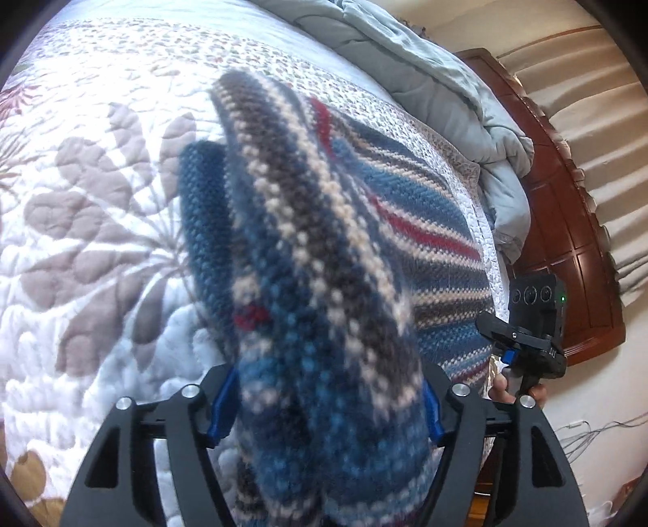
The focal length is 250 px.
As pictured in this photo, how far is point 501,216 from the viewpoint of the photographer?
574 mm

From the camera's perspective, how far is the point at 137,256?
94 millimetres

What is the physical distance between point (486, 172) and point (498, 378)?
658 millimetres

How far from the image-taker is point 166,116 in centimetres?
12.5

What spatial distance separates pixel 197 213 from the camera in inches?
4.42

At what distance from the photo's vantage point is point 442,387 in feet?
0.266

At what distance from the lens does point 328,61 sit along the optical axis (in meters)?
0.376

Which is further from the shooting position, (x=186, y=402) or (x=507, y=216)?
(x=507, y=216)

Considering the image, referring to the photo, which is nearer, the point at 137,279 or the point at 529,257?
the point at 137,279

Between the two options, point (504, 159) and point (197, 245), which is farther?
point (504, 159)

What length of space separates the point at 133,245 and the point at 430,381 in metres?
0.147

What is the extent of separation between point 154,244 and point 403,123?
515mm

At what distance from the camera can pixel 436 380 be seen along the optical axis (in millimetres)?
86

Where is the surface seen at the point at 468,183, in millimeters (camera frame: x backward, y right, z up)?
(-611, 428, 274)

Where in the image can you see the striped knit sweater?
[324,251]

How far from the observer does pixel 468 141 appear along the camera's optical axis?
20.38 inches

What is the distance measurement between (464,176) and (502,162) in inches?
8.15

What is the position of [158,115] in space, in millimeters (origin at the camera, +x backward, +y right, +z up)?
(-121, -119, 115)

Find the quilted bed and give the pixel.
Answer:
(101, 202)
